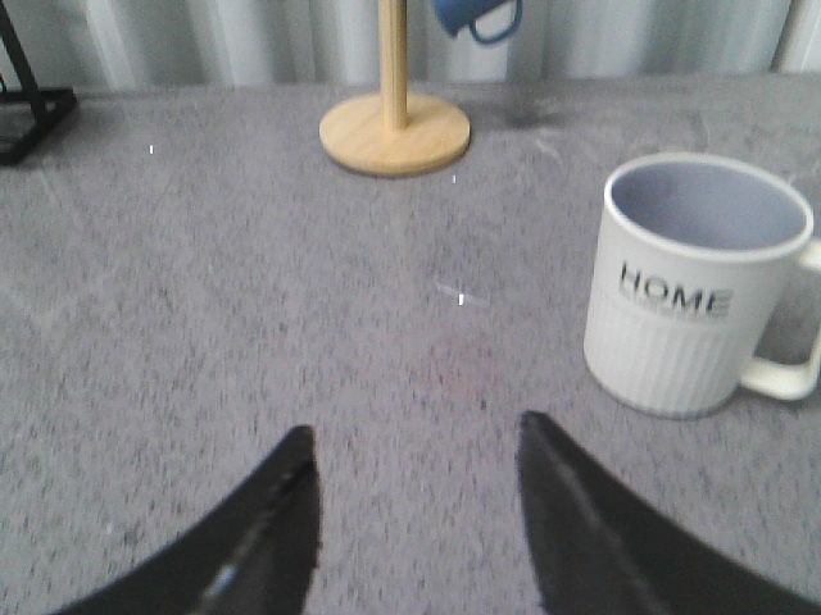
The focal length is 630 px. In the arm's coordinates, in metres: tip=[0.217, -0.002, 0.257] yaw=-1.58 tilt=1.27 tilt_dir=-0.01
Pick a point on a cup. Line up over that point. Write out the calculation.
Cup: at (692, 288)
Where the gripper would land: below the picture
Error right in the picture ≈ 0.111 m
Error up in the picture ≈ 0.131 m
Picture right, in the arm's axes = (cos(yaw), sin(yaw)) = (cos(-1.58), sin(-1.58)) = (-0.009, -1.000)
Picture up, in the arm's axes = (-sin(yaw), cos(yaw)) = (1.000, -0.009)
Move = error right × picture right + error up × picture up = 0.111 × (-0.009, -1.000) + 0.131 × (1.000, -0.009) = (0.130, -0.112) m
Target = tip + move = (0.217, -0.002) + (0.130, -0.112) = (0.347, -0.114) m
Distance to move = √(0.130² + (-0.112)²) = 0.172 m
Already lined up (within 0.02 m)? 0.172 ≥ 0.02, so no
